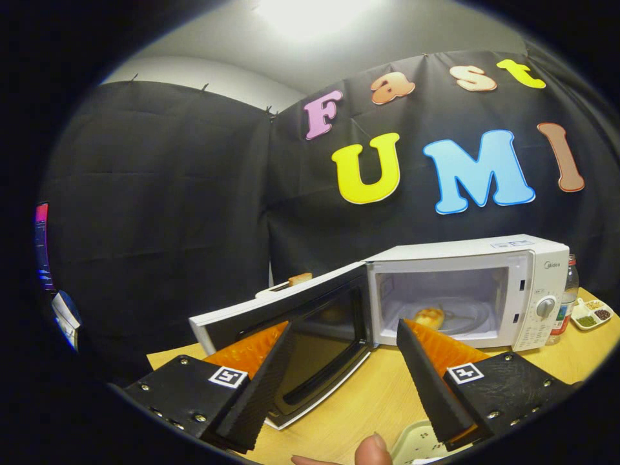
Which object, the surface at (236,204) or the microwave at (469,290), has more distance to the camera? the surface at (236,204)
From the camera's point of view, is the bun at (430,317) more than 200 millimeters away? yes
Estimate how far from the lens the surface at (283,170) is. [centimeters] 106.7 centimeters
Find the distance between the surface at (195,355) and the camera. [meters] 0.399 meters
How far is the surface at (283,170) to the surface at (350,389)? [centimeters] 107.0 centimeters
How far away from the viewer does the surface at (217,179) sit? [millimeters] 937 millimeters
